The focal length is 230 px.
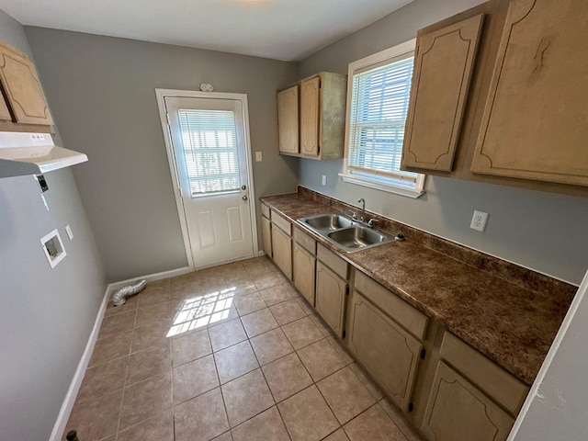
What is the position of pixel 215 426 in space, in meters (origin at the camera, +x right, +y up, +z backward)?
(-0.47, -1.23, -1.40)

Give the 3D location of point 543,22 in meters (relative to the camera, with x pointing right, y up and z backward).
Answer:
(0.84, 0.67, -0.79)

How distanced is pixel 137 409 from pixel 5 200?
1.44 metres

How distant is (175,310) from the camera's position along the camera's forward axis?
7.72 feet

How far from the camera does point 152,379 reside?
168cm

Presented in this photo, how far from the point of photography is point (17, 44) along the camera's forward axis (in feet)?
5.51

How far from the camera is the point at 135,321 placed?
7.30ft

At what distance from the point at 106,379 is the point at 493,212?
2.76 meters

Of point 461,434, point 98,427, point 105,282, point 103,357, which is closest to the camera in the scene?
point 461,434

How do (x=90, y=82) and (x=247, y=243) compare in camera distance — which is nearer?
(x=90, y=82)

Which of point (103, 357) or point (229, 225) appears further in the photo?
point (229, 225)

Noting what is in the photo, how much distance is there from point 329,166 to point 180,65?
1818 millimetres

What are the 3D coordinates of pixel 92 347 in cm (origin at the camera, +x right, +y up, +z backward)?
(-165, -104, -192)

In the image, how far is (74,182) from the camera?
220 cm

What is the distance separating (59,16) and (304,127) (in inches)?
79.1

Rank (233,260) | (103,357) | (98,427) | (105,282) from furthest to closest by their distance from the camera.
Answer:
(233,260)
(105,282)
(103,357)
(98,427)

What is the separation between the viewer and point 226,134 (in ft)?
8.90

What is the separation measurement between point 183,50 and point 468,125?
2590 millimetres

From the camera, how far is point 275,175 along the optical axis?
10.2 feet

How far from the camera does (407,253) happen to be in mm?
1595

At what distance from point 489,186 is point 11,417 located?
258 centimetres

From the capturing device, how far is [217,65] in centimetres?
250
